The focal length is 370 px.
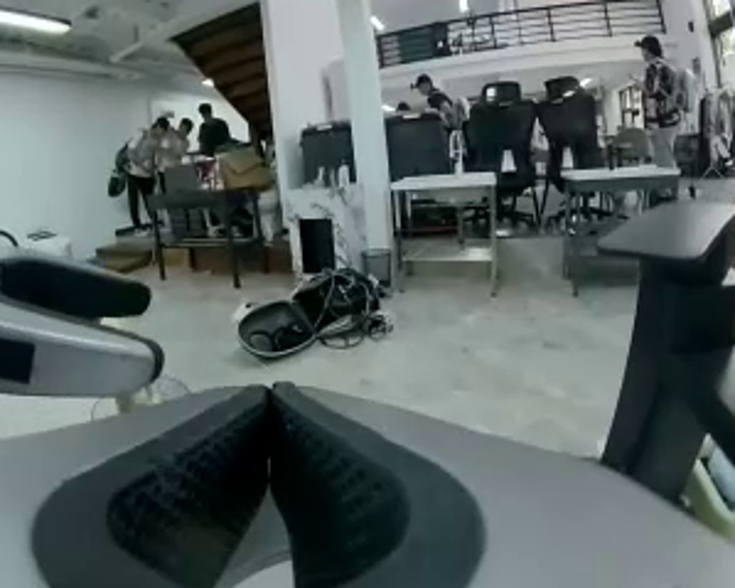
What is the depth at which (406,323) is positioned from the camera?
2577mm

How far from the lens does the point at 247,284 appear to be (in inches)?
135.46

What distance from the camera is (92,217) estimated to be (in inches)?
165.42

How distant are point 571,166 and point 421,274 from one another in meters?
1.50

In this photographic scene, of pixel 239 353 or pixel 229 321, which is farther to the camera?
pixel 229 321

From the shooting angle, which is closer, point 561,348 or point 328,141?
point 561,348

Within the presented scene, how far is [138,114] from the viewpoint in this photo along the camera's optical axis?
177.17 inches

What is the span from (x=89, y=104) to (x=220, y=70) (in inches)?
79.39

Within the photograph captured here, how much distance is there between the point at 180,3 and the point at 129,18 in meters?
0.62

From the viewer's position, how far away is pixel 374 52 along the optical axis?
273.3cm

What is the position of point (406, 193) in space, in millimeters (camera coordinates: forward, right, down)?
(2983, 336, -798)

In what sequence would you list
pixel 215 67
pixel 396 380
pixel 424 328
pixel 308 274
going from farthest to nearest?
pixel 215 67 → pixel 308 274 → pixel 424 328 → pixel 396 380

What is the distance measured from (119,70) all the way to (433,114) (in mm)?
4259

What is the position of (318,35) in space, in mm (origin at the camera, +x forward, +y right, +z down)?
(3717, -455, -3042)

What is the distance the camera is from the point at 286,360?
7.198 ft

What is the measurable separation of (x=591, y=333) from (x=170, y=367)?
250.3cm

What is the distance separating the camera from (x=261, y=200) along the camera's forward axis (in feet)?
11.71

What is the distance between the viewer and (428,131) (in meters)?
3.04

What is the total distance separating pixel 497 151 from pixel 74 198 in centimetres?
509.0

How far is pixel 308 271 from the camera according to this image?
120.02 inches

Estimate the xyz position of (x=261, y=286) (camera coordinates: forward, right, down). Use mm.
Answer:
(3346, -956, -47)

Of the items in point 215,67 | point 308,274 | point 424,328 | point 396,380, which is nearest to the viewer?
point 396,380

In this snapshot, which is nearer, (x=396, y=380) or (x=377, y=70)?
(x=396, y=380)
